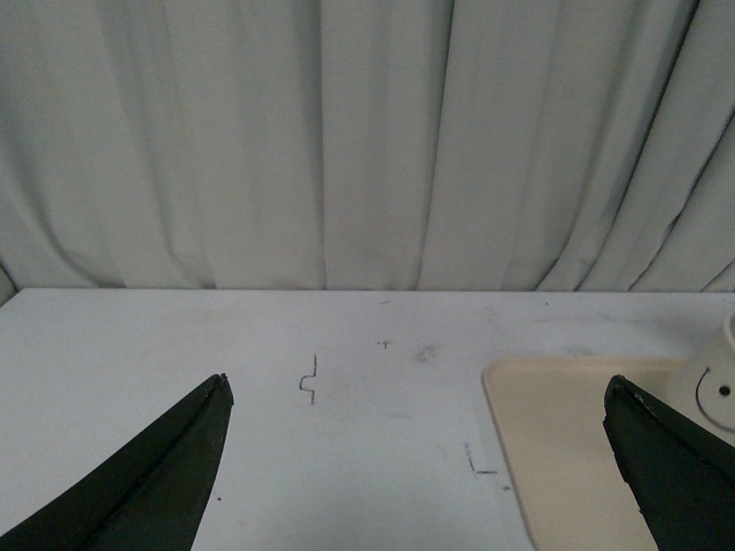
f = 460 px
teleop check: sideways distance from claw to the mug seen at 701,389?
1) left: 10.5 inches 2) right: 10.5 inches
Answer: 2
Along the viewing direction, how far away is the mug seen at 701,389?
1) 14.7 inches 2) 29.0 inches
Answer: 1
